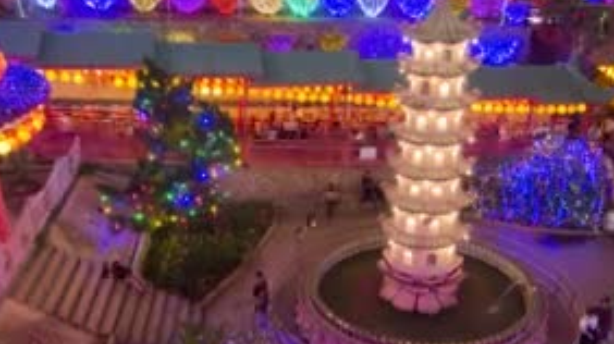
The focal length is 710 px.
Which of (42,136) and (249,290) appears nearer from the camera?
(249,290)

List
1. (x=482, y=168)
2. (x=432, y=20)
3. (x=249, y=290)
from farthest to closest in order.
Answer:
(x=482, y=168)
(x=249, y=290)
(x=432, y=20)

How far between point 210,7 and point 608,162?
21.0 metres

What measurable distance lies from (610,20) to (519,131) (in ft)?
21.7

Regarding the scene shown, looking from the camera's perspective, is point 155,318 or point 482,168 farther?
point 482,168

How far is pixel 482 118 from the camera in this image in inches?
1242

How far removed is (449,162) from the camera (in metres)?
17.3

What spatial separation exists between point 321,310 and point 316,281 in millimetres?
1792

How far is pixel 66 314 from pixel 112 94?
15.3 metres

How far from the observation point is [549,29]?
36.9m

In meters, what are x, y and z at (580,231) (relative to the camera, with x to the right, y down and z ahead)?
(9.06, 2.03, 23.71)

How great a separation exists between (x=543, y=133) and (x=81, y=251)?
1978 centimetres

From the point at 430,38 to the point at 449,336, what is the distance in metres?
7.18

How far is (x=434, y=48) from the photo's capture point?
54.9 ft

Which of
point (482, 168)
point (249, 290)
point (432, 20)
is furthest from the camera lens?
point (482, 168)

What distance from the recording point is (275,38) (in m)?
35.7

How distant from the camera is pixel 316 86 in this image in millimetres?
28948

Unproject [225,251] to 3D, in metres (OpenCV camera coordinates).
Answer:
(-2.44, 2.39, 21.03)

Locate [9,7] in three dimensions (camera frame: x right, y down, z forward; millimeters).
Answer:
(-15012, -8200, 36627)

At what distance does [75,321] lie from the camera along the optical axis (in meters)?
16.7

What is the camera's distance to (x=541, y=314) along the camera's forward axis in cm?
1776

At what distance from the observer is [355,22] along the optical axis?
36.6 m

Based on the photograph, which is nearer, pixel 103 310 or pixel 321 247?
pixel 103 310
